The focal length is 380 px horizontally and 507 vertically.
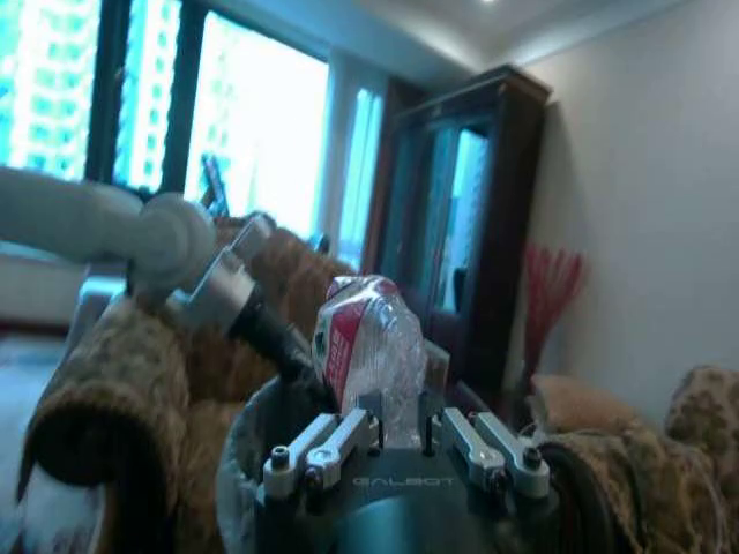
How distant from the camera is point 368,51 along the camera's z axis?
336.4 cm

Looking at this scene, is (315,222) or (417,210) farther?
(315,222)

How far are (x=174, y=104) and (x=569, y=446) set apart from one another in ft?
11.738

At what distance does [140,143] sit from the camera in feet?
10.713

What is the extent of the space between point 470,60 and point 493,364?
1.909 m

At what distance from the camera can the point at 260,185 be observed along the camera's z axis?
3.775m

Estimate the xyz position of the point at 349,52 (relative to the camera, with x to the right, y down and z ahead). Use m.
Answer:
(-0.227, -1.634, 3.542)

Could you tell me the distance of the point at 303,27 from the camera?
10.633 ft

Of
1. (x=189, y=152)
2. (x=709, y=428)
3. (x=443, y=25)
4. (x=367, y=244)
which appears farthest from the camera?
(x=367, y=244)

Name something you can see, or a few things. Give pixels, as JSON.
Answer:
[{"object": "bottle", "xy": [372, 347]}]

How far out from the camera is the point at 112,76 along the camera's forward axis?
3110mm

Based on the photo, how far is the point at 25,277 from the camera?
9.629 feet

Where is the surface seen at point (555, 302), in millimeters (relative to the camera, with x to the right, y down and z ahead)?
(1127, 93, 2310)

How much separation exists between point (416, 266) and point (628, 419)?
6.177ft

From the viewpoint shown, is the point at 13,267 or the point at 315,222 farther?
the point at 315,222

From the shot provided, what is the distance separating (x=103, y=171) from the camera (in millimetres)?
3125

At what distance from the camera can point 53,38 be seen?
291.9cm

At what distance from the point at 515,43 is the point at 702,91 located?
1512mm
